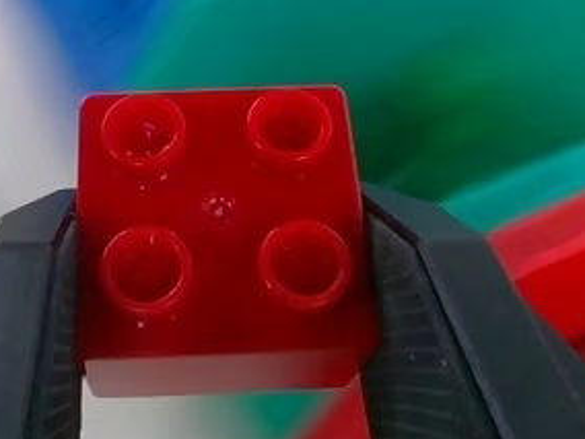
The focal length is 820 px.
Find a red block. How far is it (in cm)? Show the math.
Position in the image: (219, 209)
Edges: (218, 90), (230, 391)
Size in pixels = sqrt((230 - 218)^2 + (391 - 90)^2) = 301 px
True size ≈ 3.4 cm
Depth = focal length * true size / size in pixels = 820 * 3.4 / 301 = 9.3 cm
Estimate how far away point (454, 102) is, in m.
0.26
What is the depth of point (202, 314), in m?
0.09
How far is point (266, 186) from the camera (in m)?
0.09
